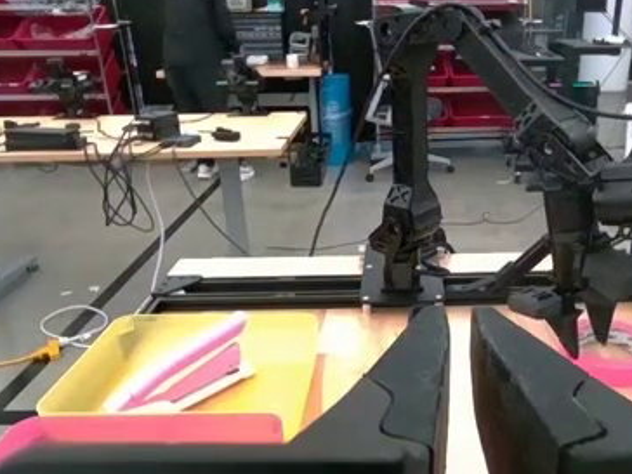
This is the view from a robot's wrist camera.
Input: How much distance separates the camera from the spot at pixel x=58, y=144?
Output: Roughly 2.217 metres.
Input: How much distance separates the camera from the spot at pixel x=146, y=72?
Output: Roughly 4.484 metres.
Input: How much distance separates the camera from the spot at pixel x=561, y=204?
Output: Roughly 0.584 metres.
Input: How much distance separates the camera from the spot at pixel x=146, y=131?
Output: Roughly 2.271 metres.
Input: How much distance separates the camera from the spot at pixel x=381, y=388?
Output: Roughly 0.071 metres.
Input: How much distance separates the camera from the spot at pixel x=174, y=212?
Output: Roughly 3.666 metres.
